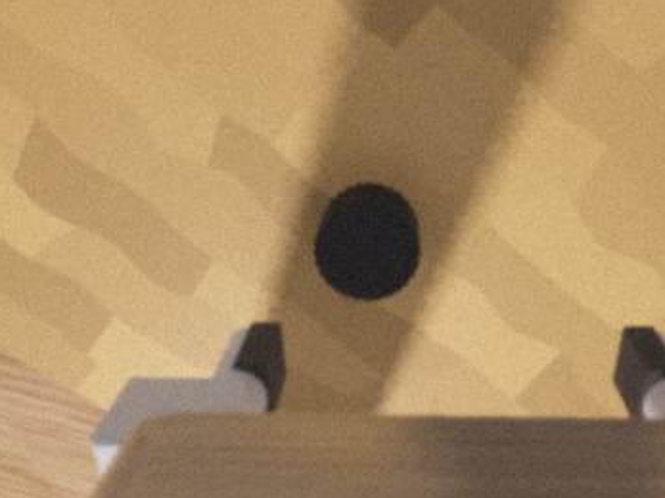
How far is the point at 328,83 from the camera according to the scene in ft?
0.767

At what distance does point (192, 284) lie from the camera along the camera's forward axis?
0.271 m

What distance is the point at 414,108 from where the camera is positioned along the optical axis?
233mm

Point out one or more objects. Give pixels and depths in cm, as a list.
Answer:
- cap (368, 242): 22.7 cm

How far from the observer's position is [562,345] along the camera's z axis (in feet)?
0.865

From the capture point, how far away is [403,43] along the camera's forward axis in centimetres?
22.5

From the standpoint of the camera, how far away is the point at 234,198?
0.835 ft

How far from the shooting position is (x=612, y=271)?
0.814 ft
